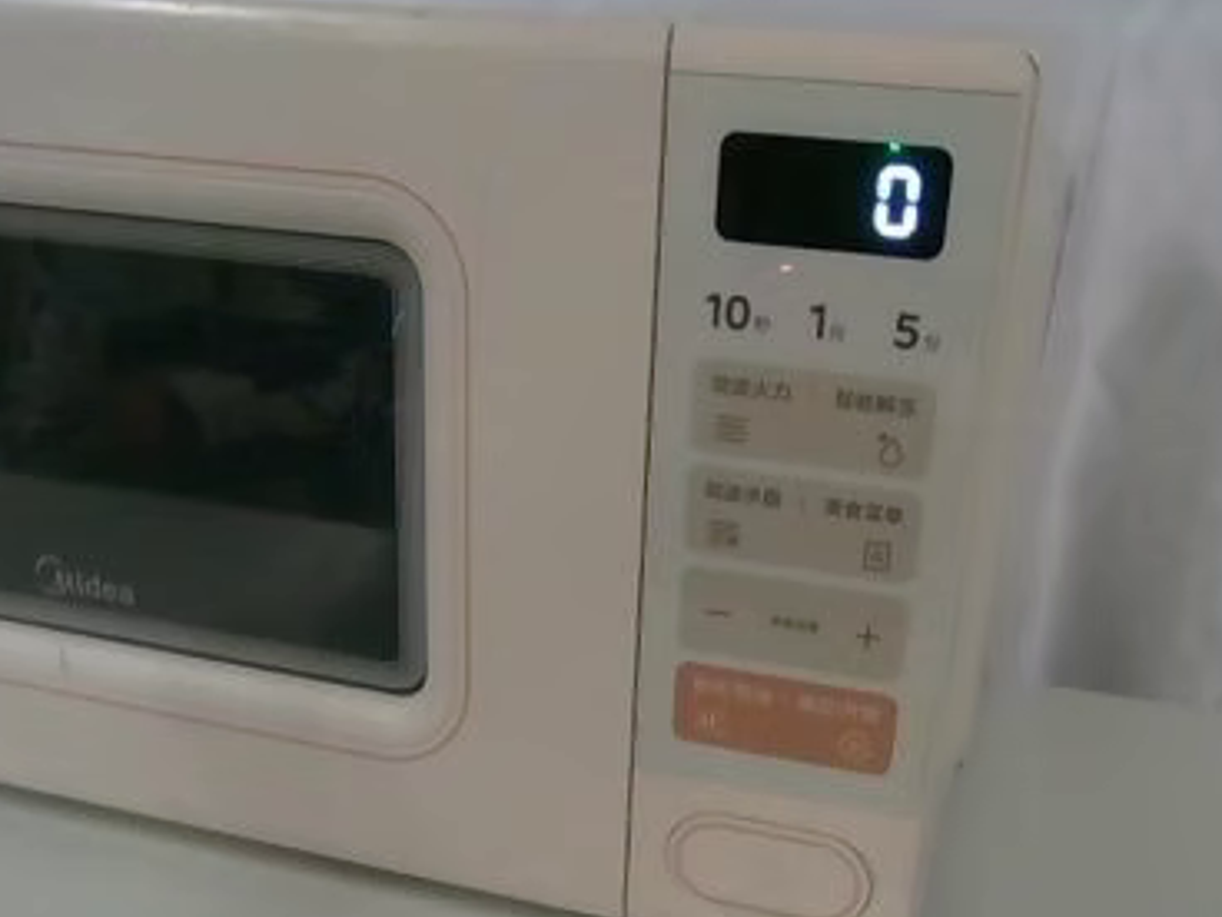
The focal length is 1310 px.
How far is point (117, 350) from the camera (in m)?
0.357
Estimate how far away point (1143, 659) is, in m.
0.659
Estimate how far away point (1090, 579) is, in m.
0.652
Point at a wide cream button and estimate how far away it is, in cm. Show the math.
Location: (742, 865)
Edges: (670, 850), (872, 888)
Span in pixels = sqrt((872 - 670)**2 + (888 - 850)**2) = 206 px
Physical span ~ 5.6 cm
Distance = focal length * physical span / span in pixels = 1310 * 5.6 / 206 = 35.6 cm
